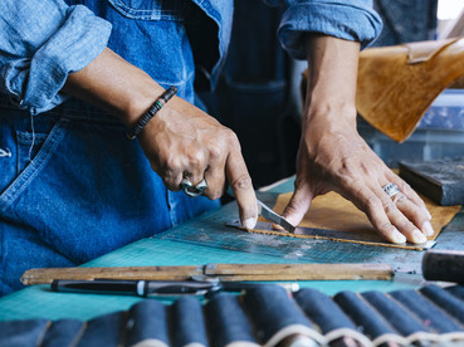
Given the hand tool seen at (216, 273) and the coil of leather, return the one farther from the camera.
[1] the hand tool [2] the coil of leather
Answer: 2
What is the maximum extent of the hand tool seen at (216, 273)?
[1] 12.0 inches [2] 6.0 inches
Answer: 1
